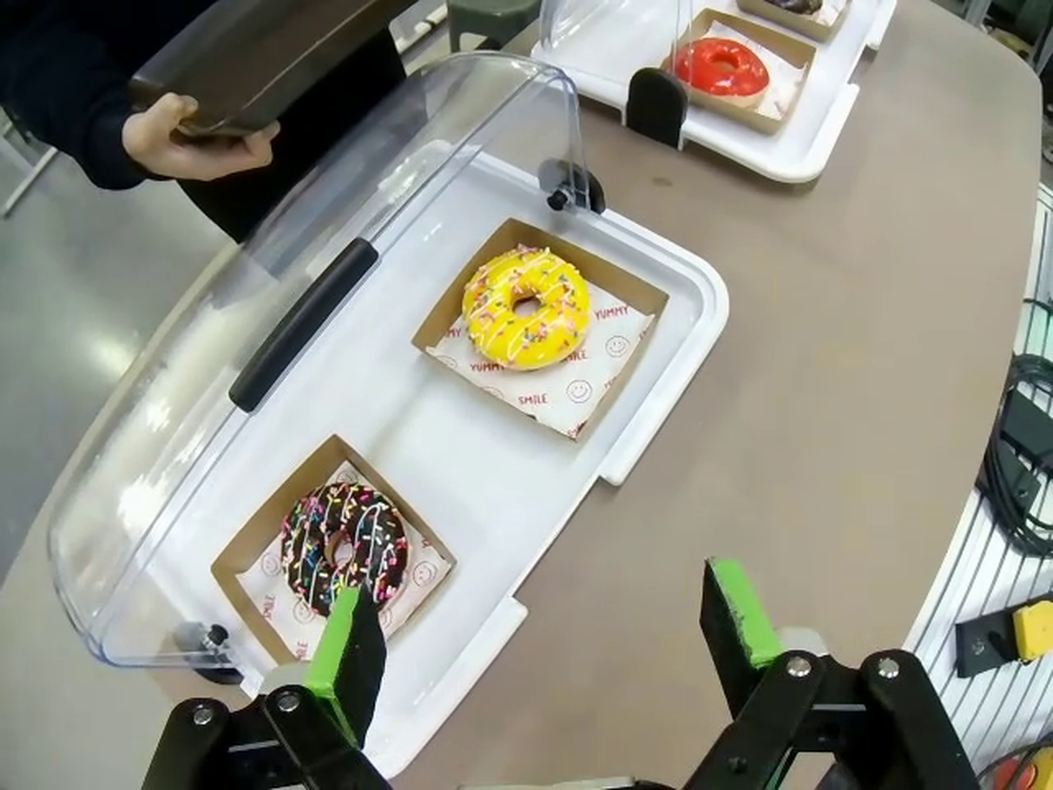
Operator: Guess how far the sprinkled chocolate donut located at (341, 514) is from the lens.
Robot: 37.5 centimetres
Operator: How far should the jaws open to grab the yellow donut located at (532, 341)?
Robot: 9.1 centimetres
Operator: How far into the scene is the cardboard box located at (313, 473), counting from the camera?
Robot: 40.4 centimetres
